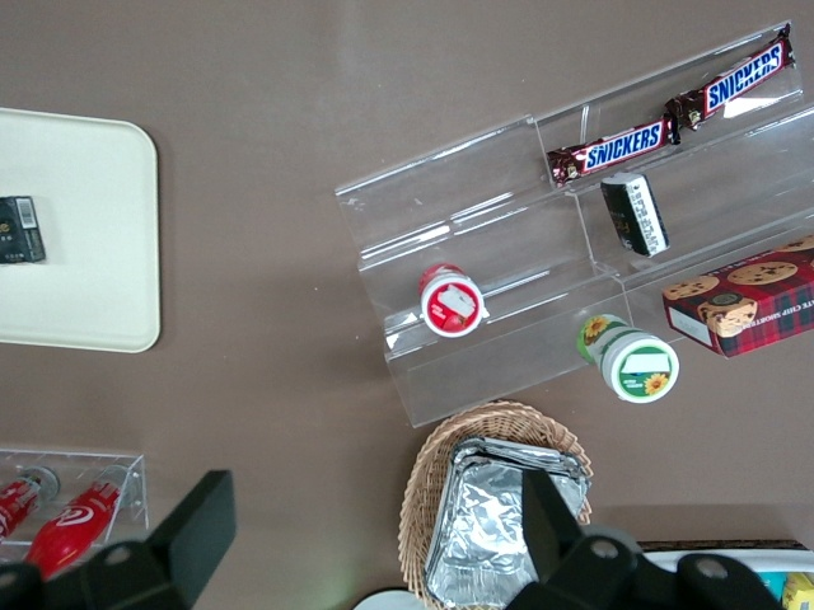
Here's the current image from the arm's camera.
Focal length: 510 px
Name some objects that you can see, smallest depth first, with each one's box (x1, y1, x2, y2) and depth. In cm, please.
green and white container: [577, 314, 679, 404], 36.8 cm
red and white container: [418, 263, 485, 338], 41.0 cm
small black box: [600, 173, 669, 257], 43.8 cm
chocolate candy bar: [547, 114, 678, 186], 50.1 cm
silver foil package: [425, 437, 589, 609], 56.7 cm
clear plastic tray: [336, 25, 814, 426], 57.8 cm
wicker basket: [398, 400, 593, 610], 61.2 cm

